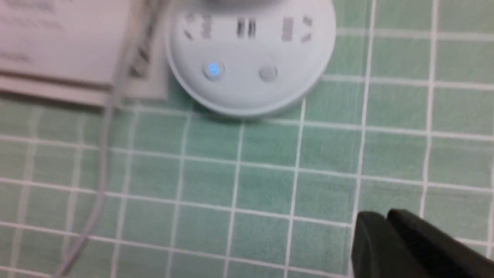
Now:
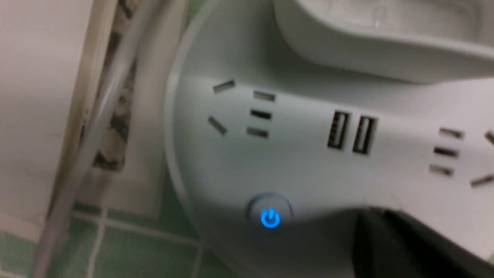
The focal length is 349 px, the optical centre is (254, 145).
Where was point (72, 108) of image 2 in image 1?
[124, 34]
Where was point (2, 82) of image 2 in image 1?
[95, 27]
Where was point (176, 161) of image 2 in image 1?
[170, 54]
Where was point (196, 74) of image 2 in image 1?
[177, 14]
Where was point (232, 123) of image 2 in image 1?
[194, 32]
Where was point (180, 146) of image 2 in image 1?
[172, 47]
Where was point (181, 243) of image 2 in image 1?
[179, 115]
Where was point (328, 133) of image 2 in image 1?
[236, 30]
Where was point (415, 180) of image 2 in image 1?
[276, 44]
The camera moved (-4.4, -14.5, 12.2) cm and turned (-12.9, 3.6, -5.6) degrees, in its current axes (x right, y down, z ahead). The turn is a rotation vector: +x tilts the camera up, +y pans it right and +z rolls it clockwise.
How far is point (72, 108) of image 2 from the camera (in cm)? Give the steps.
Same point in image 1: (124, 34)
Lens distortion: small
Corrected for the turn = (124, 34) rotated by (12.9, -3.6, 5.6) degrees = (99, -81)
Parallax in y = -81 - 108 = -189 px
Pixels from centre = -81 - 145 = -226 px
Depth = (focal length * move down - pixels from centre * move ahead) / parallax = (349 * (-14.5) - (-226) * 12.2) / (-189) = (-5060.5 - (-2757.2)) / (-189) = -2303.3 / (-189) = 12.2 cm
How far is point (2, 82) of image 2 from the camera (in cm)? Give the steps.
Same point in image 1: (95, 27)
Lens distortion: small
Corrected for the turn = (95, 27) rotated by (12.9, -3.6, 5.6) degrees = (65, -95)
Parallax in y = -95 - 82 = -177 px
Pixels from centre = -95 - 145 = -240 px
Depth = (focal length * move down - pixels from centre * move ahead) / parallax = (349 * (-14.5) - (-240) * 12.2) / (-177) = (-5060.5 - (-2928)) / (-177) = -2132.5 / (-177) = 12.0 cm
